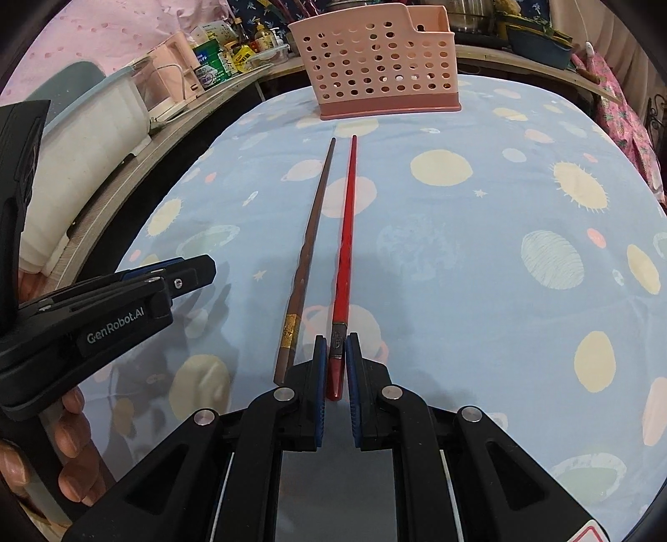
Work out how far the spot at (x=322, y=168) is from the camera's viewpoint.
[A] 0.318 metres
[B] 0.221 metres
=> [B]
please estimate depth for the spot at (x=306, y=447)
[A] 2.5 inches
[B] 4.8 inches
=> [A]
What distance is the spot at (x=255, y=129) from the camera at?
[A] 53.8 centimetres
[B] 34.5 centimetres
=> [B]
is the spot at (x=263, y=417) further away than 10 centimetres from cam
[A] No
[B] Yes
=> [A]
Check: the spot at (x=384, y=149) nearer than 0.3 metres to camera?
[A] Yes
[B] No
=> [A]
